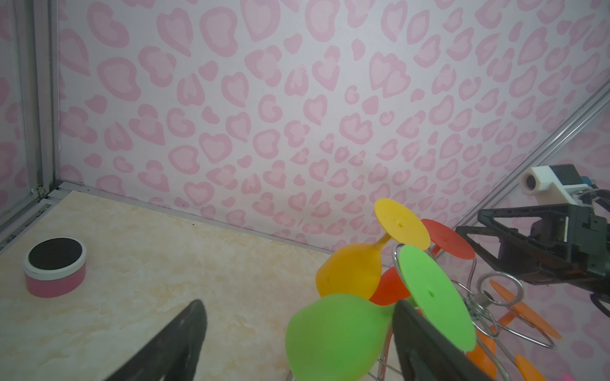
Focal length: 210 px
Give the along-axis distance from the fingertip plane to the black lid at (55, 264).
Approximately 16.7 centimeters
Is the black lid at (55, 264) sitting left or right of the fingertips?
Left
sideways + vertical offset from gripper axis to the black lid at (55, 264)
33.6 centimeters to the left and 13.3 centimeters down
